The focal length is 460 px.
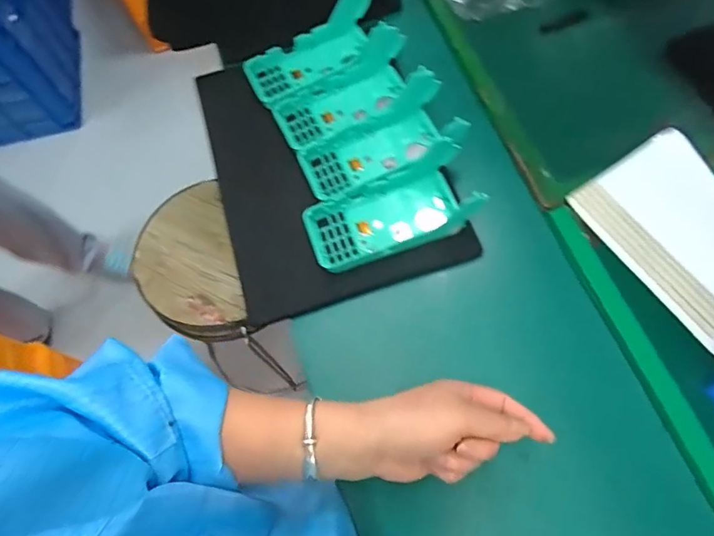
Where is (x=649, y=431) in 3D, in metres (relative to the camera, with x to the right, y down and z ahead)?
(0.267, 0.148, 0.413)

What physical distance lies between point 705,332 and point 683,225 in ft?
0.374

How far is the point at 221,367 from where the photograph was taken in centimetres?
112.2

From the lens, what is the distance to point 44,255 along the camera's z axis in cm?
115.8

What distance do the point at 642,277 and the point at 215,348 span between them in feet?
3.078

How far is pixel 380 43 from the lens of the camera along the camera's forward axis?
0.538 meters

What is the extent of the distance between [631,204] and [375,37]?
33.7cm

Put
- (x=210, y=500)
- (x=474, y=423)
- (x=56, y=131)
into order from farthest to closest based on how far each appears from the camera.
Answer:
(x=56, y=131), (x=474, y=423), (x=210, y=500)

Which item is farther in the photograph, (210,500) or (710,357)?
(710,357)

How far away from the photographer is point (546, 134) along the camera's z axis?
1.709 ft

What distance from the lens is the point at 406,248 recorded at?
47.1 centimetres

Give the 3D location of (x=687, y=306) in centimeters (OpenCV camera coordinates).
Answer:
(31.1, 3.6, 42.5)

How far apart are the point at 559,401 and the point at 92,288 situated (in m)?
1.275

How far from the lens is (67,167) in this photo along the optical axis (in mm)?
1596

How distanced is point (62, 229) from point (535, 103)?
1116 millimetres

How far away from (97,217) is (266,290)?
59.63 inches

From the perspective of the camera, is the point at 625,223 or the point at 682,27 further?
the point at 682,27

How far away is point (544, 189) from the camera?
1.583ft

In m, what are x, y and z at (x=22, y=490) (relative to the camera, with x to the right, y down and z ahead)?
(-0.133, 0.089, 0.191)

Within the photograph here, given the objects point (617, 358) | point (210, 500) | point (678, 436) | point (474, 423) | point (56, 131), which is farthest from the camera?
point (56, 131)

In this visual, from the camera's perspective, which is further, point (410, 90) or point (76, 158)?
point (76, 158)

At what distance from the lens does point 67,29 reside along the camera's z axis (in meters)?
1.622

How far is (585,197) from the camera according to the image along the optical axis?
476 millimetres
